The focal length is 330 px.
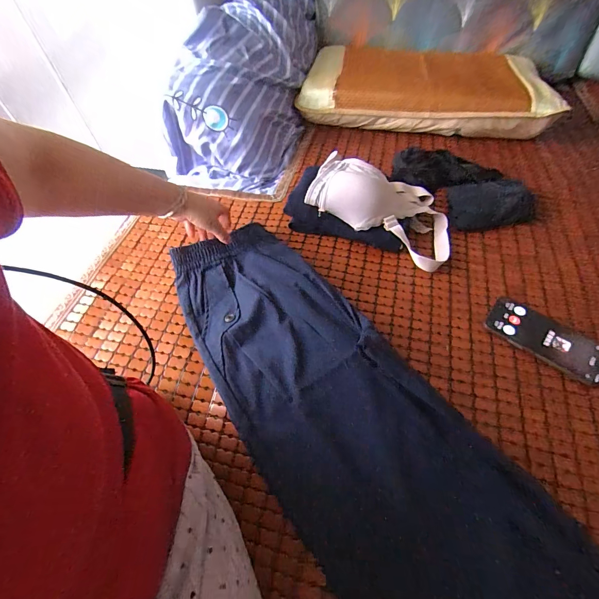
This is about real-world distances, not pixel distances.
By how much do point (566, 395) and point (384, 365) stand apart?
0.25m

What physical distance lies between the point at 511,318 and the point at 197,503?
50.1cm

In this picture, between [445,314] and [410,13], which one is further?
[410,13]

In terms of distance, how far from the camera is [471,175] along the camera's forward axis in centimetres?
69.4

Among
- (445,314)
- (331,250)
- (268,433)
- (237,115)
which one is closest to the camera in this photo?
(268,433)

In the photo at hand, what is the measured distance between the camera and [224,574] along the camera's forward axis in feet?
0.98

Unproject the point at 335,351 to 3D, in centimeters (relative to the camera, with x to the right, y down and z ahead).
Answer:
(5.4, 7.8, 48.8)

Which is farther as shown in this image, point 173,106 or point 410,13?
point 410,13

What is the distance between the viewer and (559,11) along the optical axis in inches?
35.31

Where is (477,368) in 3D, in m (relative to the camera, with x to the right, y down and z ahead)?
(0.261, 0.101, 0.478)

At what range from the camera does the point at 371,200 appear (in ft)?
1.94

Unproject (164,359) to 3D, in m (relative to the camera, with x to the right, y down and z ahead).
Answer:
(-0.214, 0.095, 0.515)

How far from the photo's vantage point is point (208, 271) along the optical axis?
0.58 m

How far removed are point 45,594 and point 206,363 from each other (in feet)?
0.98

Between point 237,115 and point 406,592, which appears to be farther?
point 237,115

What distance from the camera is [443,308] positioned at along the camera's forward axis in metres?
0.54

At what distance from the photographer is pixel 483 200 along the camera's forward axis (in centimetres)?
66.0

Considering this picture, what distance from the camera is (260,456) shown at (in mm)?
425

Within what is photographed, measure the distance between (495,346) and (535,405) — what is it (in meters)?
0.09

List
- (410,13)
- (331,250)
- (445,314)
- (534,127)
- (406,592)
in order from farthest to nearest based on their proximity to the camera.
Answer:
1. (410,13)
2. (534,127)
3. (331,250)
4. (445,314)
5. (406,592)

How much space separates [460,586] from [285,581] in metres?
0.18

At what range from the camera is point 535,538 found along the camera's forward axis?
35.4 centimetres

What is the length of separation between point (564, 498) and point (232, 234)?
0.61 metres
